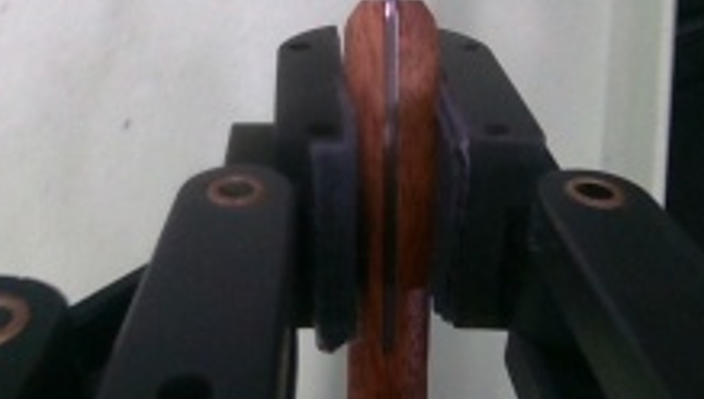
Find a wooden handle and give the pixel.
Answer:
(387, 300)

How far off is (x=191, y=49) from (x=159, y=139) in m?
0.02

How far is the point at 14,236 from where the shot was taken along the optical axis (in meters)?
0.15

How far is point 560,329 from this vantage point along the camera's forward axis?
7.8cm

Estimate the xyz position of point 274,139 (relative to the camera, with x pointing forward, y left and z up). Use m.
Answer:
(0.088, 0.010, 0.008)

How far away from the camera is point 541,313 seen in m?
0.08

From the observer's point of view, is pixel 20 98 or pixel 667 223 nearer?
pixel 667 223

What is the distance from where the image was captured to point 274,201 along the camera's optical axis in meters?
0.08

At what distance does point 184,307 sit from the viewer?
0.06 meters

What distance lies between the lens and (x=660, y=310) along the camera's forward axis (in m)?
0.06

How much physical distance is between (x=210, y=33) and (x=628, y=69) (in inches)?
4.00

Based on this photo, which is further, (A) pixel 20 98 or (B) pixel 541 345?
(A) pixel 20 98

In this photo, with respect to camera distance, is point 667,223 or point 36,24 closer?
point 667,223

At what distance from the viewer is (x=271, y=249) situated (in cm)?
7.1

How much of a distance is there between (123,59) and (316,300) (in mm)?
92

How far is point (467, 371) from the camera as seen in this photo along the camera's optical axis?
15.8cm

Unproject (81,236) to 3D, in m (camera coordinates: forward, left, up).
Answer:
(0.149, 0.058, -0.008)

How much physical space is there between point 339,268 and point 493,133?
2.6cm
